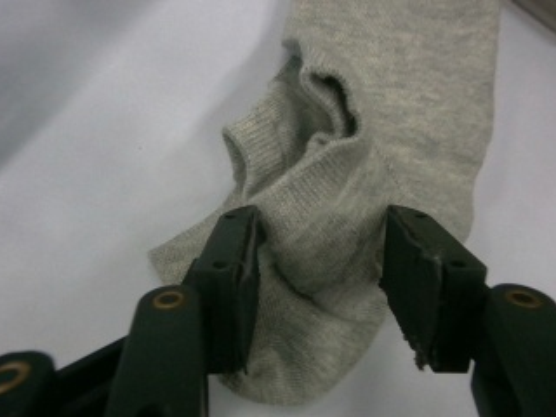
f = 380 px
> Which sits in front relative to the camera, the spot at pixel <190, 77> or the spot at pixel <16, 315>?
the spot at pixel <16, 315>
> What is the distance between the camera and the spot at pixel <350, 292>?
0.105 m
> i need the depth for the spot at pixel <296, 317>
0.102 m
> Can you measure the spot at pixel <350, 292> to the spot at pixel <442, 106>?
0.073 m
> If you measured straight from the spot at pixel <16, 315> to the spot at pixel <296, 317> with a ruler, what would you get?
0.083 m
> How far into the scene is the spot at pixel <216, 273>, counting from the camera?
0.070 m
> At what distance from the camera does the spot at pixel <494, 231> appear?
0.141 m
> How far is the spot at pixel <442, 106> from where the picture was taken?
0.128 m
